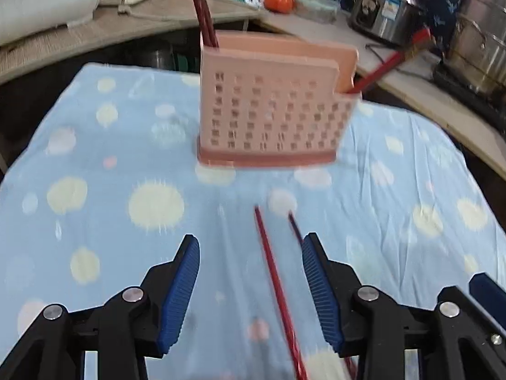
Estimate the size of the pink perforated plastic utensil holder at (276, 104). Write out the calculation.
Real size ~ 16.0 cm
Opposite edges: (276, 166), (282, 35)
Apparent size = sqrt((282 - 276)**2 + (166 - 35)**2) = 131 px
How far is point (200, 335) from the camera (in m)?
0.20
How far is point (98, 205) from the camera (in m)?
0.27
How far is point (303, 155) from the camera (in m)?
0.36
